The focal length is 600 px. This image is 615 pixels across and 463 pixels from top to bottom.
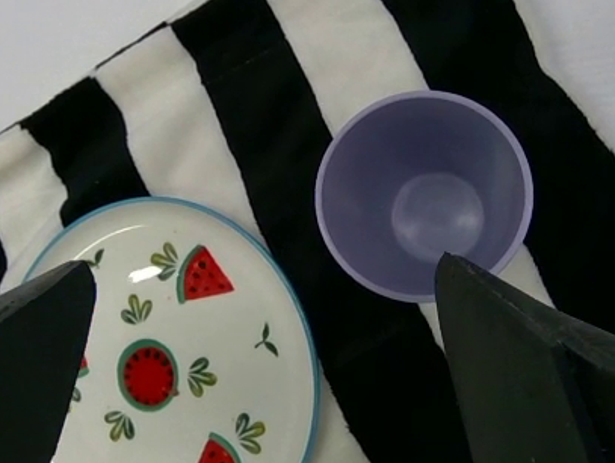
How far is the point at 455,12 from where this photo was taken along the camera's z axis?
1.012 feet

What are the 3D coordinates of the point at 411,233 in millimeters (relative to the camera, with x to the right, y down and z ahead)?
(55, 1, 318)

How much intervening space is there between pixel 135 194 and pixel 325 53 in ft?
0.467

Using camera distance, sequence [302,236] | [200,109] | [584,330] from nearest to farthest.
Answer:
[584,330] < [302,236] < [200,109]

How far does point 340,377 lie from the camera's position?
316 mm

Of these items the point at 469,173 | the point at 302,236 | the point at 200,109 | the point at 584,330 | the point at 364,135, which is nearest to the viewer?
the point at 584,330

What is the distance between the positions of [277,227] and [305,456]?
0.120 m

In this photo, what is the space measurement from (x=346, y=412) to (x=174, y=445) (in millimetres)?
104

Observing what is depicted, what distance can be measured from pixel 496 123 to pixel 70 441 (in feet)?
1.007

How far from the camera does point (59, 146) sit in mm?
378

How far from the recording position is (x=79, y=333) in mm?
137

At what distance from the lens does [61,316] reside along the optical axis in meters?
0.126

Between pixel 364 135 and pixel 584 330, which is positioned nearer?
pixel 584 330

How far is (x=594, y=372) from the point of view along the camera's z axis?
0.257 feet

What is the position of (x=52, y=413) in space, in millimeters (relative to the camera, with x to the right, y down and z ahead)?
(-52, 37, 122)

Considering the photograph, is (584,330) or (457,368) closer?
(584,330)

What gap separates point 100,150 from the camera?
37.2 cm

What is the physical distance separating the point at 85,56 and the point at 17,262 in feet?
0.473

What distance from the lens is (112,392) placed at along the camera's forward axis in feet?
1.174

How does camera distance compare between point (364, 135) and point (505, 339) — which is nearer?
point (505, 339)

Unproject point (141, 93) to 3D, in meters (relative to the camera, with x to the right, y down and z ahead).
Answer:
(-0.105, -0.087, 0.368)

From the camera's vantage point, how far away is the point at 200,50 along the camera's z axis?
0.356 meters

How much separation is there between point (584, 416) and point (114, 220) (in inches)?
12.50
